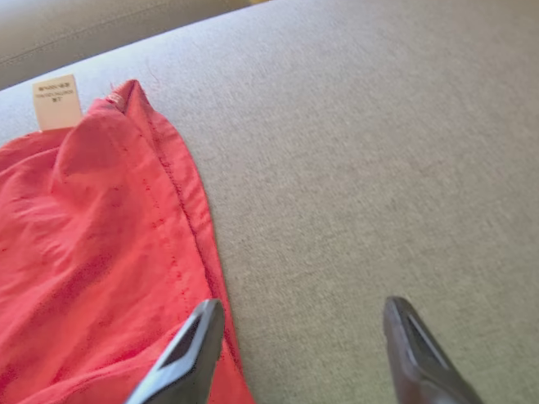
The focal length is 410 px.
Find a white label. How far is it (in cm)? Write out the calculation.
Position in the image: (56, 105)
Endpoints: (51, 79), (62, 128)
Size in pixels = √((62 − 51)² + (128 − 79)²) = 50 px
Real size ≈ 3.1 cm
Distance = focal length × real size / size in pixels = 410 × 3.1 / 50 = 25.4 cm
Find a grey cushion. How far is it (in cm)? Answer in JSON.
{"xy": [489, 143], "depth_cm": 19.8}
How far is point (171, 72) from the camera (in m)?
0.289
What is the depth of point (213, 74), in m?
0.276
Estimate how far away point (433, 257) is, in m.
0.166
